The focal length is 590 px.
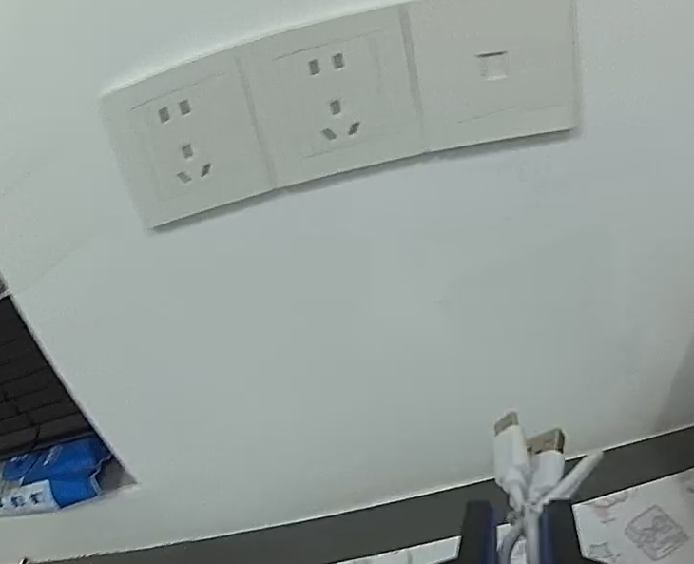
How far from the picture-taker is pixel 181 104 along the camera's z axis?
301mm

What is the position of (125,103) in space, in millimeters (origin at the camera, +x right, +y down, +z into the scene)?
(-128, -100, 300)

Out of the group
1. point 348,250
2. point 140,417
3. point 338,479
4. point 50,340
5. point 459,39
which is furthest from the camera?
point 338,479

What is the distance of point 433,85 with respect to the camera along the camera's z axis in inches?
11.59

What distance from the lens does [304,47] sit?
0.285 metres

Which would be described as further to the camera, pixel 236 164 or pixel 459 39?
pixel 236 164

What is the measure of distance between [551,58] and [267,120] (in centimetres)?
15.3

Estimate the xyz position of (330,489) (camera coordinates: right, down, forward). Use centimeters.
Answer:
(-1.9, 17.0, 46.7)

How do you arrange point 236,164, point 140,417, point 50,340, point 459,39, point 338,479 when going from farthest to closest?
point 338,479 > point 140,417 > point 50,340 > point 236,164 > point 459,39

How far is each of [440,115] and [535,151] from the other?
6.0cm

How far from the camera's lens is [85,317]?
1.230 feet

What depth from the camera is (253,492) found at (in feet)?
1.534

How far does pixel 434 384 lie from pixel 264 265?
149mm

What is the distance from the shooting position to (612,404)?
42.0cm

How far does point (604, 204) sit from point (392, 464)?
0.260 m

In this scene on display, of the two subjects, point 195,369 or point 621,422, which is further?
point 621,422

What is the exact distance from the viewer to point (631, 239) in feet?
1.125

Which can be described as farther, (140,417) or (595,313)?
(140,417)

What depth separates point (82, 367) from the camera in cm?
39.7

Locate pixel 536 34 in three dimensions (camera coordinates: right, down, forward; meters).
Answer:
(0.090, -0.133, 0.277)

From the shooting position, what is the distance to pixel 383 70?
29.1 centimetres

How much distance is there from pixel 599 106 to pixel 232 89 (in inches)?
7.92

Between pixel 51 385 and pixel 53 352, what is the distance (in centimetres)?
9.0
